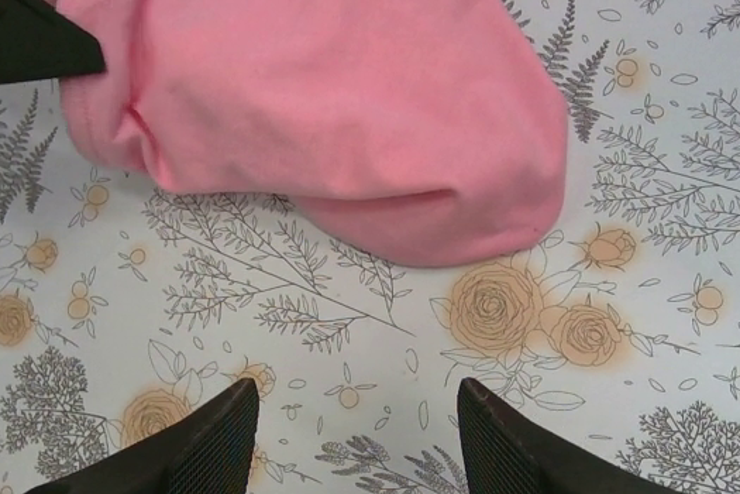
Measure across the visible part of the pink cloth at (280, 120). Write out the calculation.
Actual size ≈ 21.4 cm
Opposite edges: (68, 120), (565, 120)
Apparent size = 565 − 68 = 497 px
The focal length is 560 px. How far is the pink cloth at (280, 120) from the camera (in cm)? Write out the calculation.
Distance from the camera = focal length × actual size / apparent size = 560 × 21.4 / 497 = 24.1 cm
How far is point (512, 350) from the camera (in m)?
0.244
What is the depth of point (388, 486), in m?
0.247
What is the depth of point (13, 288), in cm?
29.6
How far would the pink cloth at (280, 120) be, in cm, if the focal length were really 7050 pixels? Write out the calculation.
Distance from the camera = focal length × actual size / apparent size = 7050 × 21.4 / 497 = 303.6 cm
